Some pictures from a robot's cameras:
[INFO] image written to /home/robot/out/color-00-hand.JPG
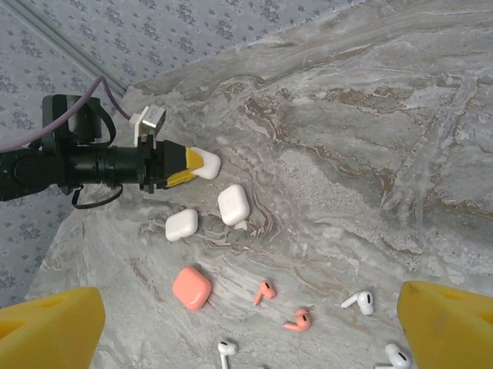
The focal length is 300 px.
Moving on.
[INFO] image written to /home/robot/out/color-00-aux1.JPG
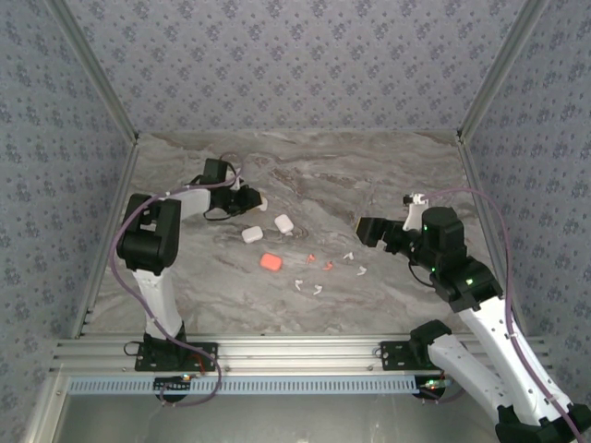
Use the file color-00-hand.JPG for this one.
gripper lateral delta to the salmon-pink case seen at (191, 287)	left by 3.0 in
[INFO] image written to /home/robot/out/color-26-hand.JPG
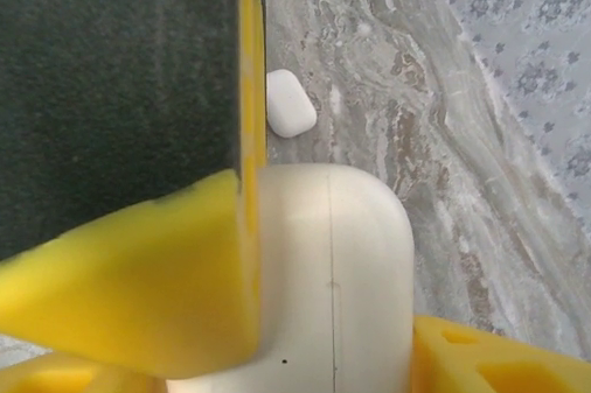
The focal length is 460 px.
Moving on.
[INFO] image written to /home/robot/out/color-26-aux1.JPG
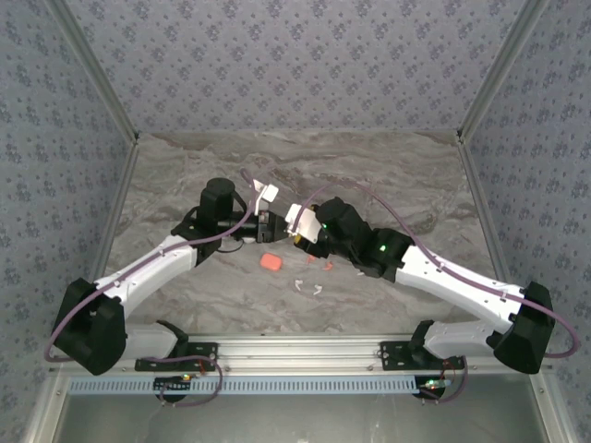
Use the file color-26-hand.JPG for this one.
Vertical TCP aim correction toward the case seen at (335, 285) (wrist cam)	up
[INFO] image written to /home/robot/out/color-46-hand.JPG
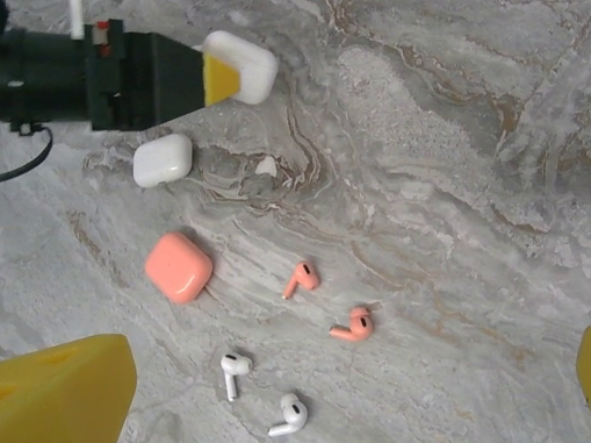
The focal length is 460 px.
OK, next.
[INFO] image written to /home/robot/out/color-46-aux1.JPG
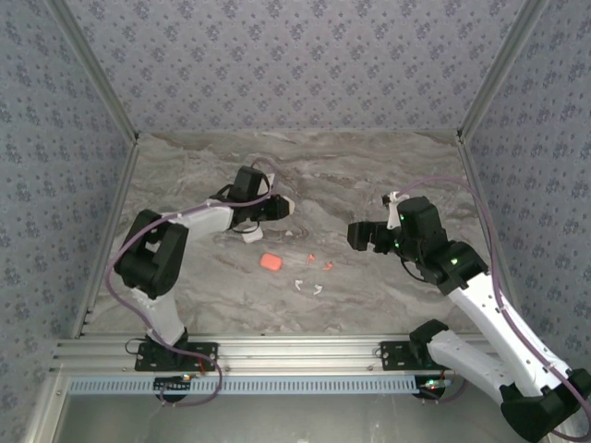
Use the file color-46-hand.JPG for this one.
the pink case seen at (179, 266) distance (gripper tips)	12.0 in
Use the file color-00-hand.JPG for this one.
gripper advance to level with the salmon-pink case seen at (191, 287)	9.2 in
